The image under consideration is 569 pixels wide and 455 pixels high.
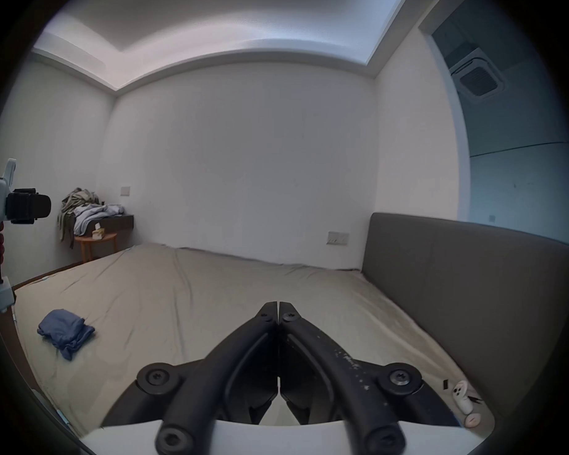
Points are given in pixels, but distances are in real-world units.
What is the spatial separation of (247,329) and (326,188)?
1350mm

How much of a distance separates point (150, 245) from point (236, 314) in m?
1.239

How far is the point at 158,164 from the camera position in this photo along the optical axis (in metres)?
1.326

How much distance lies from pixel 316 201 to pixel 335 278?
1.954 ft

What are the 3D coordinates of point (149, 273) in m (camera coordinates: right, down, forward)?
(-0.809, 0.278, 0.824)

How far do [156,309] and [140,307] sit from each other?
8.3 centimetres

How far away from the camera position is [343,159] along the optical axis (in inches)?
51.06

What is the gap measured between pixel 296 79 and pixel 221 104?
719 mm

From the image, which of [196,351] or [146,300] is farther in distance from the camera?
[146,300]

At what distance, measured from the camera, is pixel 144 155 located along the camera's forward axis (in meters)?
1.313

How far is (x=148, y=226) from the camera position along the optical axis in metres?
1.393

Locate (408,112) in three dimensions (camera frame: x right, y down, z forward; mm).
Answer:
(832, -770, 813)

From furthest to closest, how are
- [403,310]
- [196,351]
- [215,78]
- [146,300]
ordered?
[215,78]
[403,310]
[146,300]
[196,351]

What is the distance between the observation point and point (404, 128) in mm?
892

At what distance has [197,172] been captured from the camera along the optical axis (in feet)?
4.376

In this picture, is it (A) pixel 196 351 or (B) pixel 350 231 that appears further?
(B) pixel 350 231

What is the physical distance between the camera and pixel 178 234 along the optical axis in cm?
139.7

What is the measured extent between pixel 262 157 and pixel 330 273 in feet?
3.435

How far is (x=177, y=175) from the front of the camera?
1337 millimetres

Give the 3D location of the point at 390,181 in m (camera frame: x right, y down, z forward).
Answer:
(0.779, -0.336, 1.110)

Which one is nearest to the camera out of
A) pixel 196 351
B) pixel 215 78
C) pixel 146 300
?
pixel 196 351

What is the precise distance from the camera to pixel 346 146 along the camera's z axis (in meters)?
1.282

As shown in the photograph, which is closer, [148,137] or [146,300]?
[146,300]
